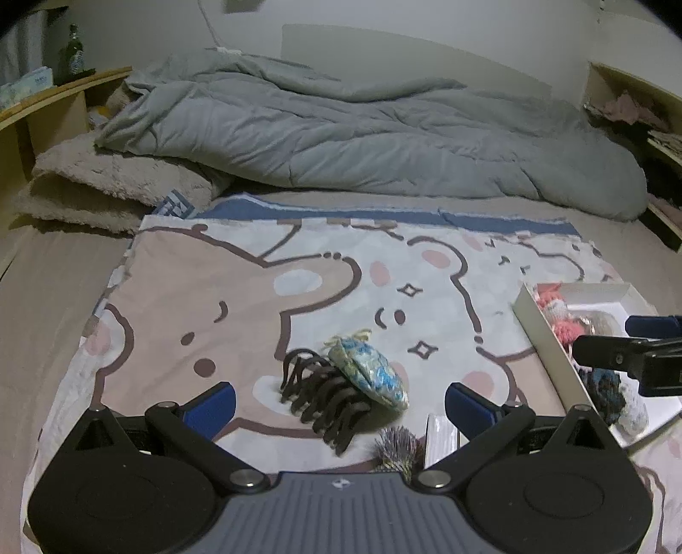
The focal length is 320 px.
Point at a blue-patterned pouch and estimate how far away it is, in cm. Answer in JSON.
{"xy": [371, 369], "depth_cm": 25.2}
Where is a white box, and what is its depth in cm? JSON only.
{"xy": [544, 328], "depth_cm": 35.3}
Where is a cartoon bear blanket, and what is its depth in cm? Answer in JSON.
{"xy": [239, 298], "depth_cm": 39.6}
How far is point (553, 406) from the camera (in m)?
0.31
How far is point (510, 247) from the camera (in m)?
0.54
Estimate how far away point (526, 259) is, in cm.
51.5
